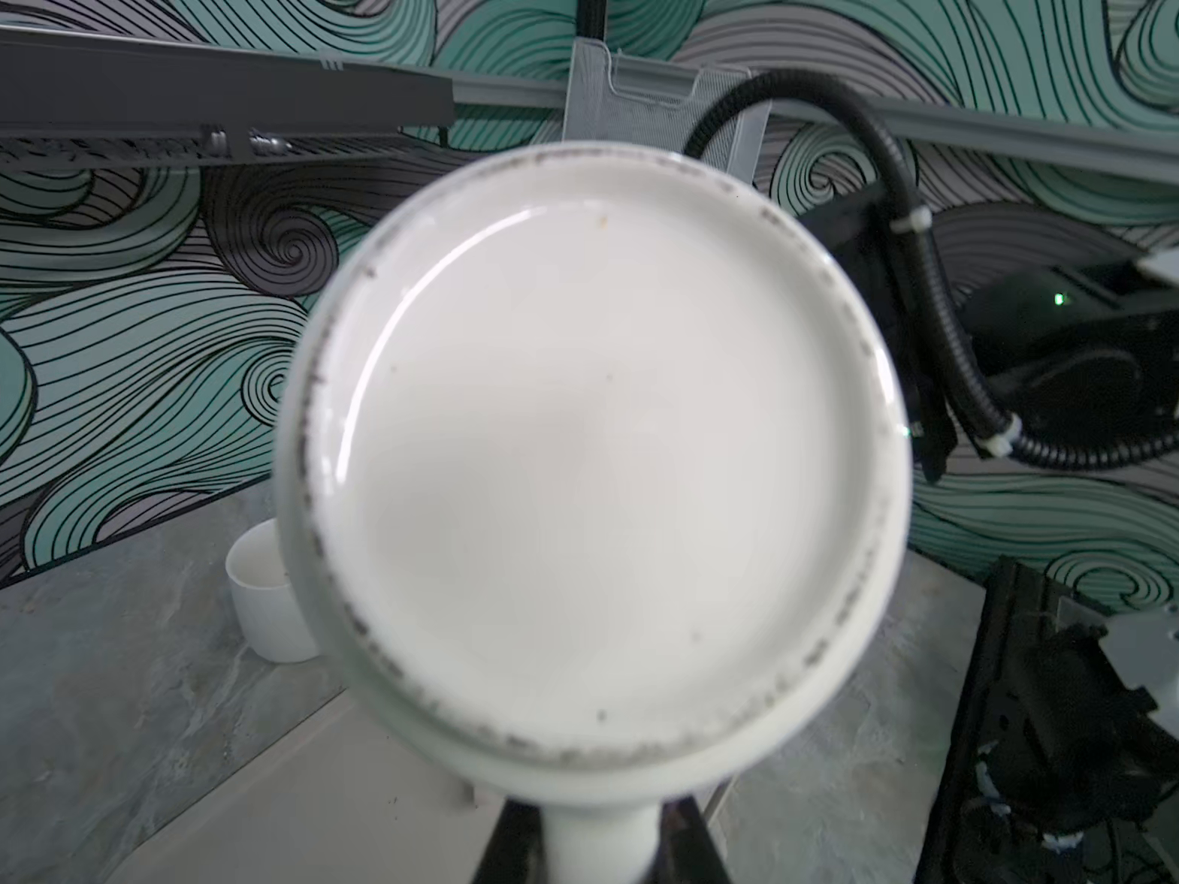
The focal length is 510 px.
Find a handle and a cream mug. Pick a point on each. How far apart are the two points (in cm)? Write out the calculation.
Handle: at (600, 843), depth ≈ 5.9 cm
Cream mug: at (595, 436), depth ≈ 6.1 cm
Difference in the image plane ≈ 4.5 cm
Depth difference = 6.1 − 5.9 = 0.2 cm
Distance = √(difference in the image plane² + depth difference²) = √(4.5² + 0.2²) = 4.5 cm
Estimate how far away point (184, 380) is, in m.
0.544
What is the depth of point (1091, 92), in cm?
45.3
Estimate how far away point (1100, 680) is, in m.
0.329
